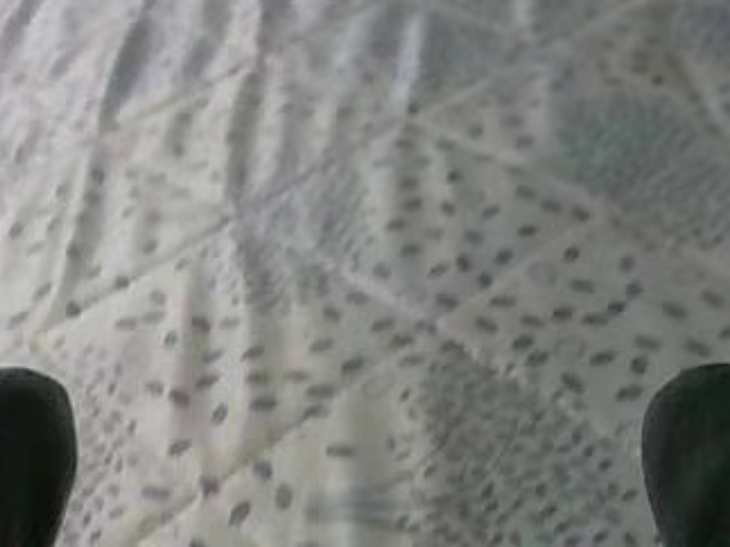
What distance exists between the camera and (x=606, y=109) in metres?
0.424

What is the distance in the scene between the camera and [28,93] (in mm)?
470

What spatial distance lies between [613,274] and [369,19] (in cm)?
23.4

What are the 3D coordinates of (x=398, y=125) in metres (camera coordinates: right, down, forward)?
(0.014, -0.065, 0.422)

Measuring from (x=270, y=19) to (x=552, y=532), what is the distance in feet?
1.152

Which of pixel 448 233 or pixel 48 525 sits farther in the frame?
pixel 448 233

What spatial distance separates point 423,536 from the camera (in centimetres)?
25.3

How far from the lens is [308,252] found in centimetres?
35.5

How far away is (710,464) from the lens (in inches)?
3.53

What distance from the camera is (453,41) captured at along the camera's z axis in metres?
0.480

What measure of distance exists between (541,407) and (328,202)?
0.134 meters

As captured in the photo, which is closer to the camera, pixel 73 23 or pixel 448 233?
pixel 448 233

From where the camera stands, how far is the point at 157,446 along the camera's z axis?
28.4cm

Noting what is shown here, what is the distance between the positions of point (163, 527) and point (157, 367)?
6.7cm

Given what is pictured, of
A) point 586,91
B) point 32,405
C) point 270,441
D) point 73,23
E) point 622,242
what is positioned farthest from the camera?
point 73,23

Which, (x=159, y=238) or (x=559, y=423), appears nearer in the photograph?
(x=559, y=423)

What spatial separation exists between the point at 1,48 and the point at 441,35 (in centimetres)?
24.4

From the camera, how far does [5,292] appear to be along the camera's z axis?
349mm

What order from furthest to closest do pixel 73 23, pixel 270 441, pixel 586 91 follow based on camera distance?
pixel 73 23
pixel 586 91
pixel 270 441

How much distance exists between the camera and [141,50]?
497 millimetres

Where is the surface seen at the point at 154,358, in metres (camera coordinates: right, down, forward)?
(-0.074, 0.030, 0.315)

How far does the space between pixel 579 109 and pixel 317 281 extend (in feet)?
0.522

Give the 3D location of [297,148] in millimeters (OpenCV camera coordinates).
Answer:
(-31, -55, 412)
